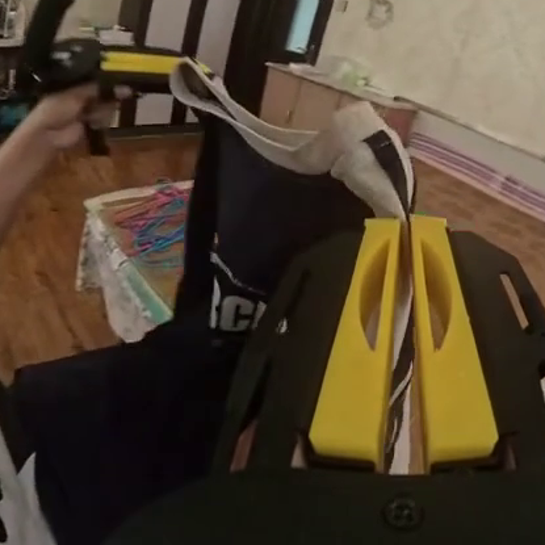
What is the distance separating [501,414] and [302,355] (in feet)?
0.136

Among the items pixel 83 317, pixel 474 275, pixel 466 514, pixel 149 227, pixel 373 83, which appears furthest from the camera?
pixel 373 83

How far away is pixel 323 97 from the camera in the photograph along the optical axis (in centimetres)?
217.9

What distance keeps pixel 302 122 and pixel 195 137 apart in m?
1.336

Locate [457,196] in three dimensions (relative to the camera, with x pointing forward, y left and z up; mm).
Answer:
(1738, -962, 395)

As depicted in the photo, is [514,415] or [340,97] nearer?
[514,415]

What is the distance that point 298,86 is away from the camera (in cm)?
230.5

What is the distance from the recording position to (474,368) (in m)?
0.065

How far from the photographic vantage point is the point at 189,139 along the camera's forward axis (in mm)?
3282

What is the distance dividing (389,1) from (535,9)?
3.402 feet

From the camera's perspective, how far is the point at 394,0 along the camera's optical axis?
1.976 metres

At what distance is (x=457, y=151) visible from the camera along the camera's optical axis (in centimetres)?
200.1

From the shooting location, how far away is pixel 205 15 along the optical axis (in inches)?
108.88

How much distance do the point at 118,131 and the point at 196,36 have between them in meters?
1.038

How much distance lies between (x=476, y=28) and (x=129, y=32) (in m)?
2.593

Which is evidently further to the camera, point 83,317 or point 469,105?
point 469,105

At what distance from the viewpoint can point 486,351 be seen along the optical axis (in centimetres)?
6.7

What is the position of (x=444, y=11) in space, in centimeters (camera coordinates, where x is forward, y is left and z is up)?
(174.5, -97.2, 163.9)

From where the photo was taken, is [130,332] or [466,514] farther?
[130,332]

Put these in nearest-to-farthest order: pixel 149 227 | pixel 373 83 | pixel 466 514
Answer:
pixel 466 514 < pixel 149 227 < pixel 373 83

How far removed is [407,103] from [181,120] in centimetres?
210.1

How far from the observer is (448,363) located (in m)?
0.068

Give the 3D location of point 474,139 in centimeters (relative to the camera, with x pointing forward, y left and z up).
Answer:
(189.6, -119.8, 80.4)
